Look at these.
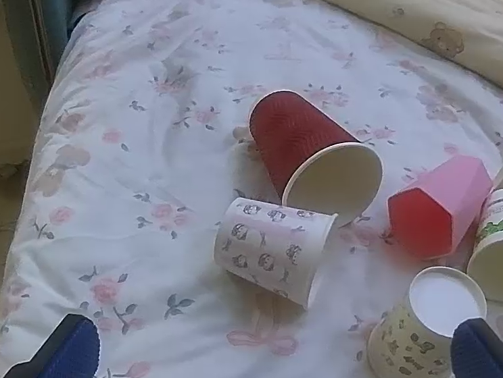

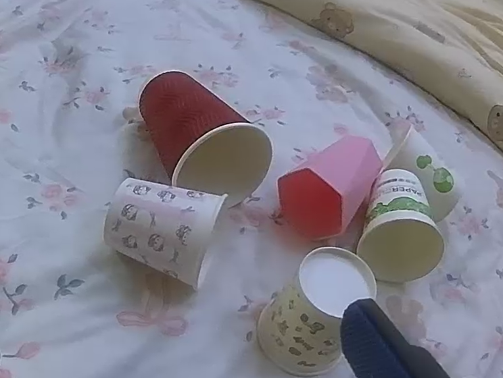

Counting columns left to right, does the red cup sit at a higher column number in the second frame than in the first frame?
No.

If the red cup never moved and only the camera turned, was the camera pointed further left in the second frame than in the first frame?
No.

